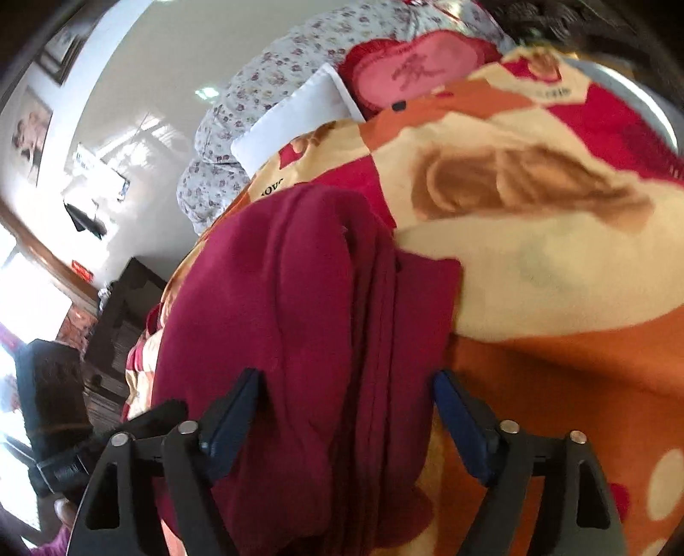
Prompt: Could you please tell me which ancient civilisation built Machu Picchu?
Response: Machu Picchu was built by the Inca civilisation.

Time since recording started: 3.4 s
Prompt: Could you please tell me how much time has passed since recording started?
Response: 3.4 seconds

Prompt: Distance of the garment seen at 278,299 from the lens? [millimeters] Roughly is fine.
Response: 118 mm

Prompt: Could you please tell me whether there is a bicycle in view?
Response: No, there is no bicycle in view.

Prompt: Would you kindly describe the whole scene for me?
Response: A gripper is positioned over a bed covered with a colourful patterned blanket, with a piece of maroon fabric bunched up in front of it. Cushions and pillows rest towards the back of the bed. On the left there are pictures on a pale wall, dark furniture and a bright window.

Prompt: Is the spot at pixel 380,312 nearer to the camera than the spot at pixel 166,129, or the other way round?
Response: the spot at pixel 380,312

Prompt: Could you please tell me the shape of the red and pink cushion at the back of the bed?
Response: Heart-shaped

